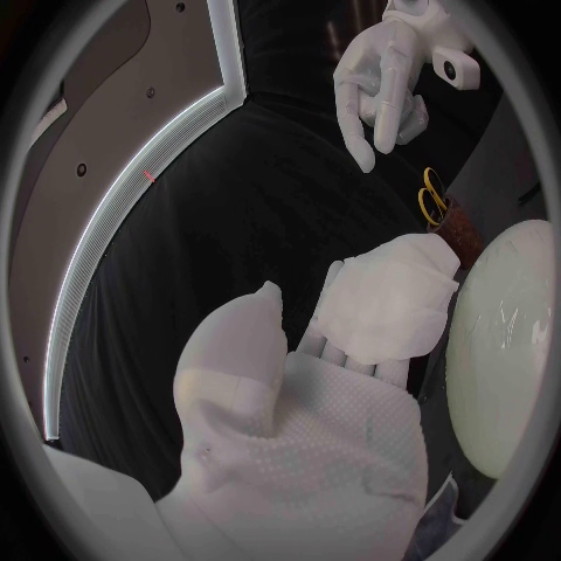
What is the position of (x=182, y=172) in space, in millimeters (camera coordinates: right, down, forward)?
(-677, -593, 860)

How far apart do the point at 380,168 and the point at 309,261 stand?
60.4 centimetres

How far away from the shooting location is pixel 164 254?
703 millimetres

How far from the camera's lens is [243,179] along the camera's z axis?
783 millimetres

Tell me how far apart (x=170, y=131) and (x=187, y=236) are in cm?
73.4

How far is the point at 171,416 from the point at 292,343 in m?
0.590

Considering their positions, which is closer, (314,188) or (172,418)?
(172,418)

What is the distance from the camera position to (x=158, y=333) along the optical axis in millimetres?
594

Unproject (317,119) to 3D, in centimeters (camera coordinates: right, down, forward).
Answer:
(22.8, -85.4, 83.0)

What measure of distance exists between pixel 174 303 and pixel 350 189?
94.0 centimetres

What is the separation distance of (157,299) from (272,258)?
0.595 metres

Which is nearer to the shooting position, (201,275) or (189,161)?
(201,275)

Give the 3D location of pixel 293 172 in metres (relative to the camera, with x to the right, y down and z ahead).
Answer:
(0.059, -0.460, 0.766)

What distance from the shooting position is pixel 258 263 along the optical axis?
64.6 cm

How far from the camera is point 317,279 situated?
0.604m

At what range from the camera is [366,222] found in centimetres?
64.4

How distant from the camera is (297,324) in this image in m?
0.567

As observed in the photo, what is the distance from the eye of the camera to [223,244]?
0.685m

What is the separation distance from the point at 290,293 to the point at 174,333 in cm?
52.2

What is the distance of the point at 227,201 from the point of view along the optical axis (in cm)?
75.1

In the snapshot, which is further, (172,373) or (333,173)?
(333,173)
